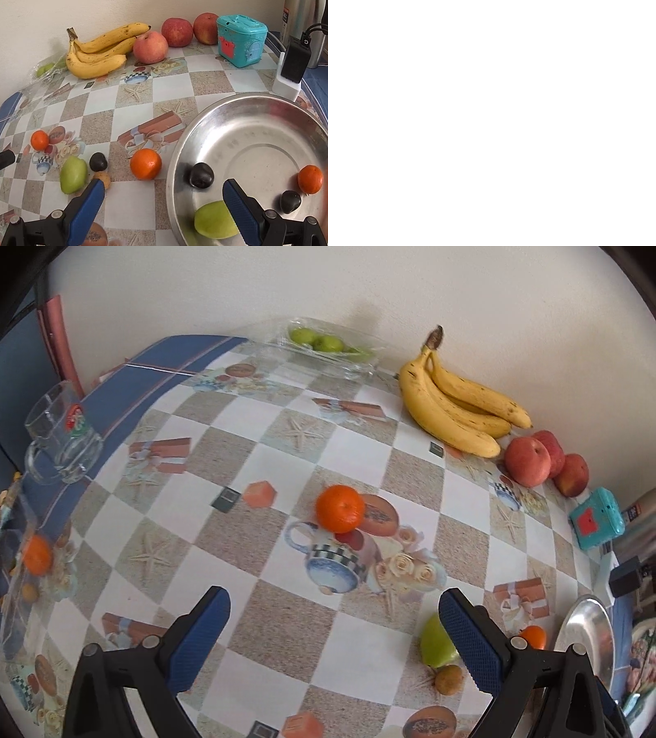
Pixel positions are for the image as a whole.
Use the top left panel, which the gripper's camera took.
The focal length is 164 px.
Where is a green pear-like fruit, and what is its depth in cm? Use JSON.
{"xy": [73, 175], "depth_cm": 18.0}
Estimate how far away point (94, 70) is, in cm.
30.9
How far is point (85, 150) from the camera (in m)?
0.23
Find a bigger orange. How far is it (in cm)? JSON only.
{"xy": [146, 164], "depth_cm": 16.9}
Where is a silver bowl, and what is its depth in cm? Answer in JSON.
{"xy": [256, 113], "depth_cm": 19.4}
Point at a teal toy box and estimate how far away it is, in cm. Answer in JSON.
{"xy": [242, 40], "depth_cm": 21.0}
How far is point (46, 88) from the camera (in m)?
0.39
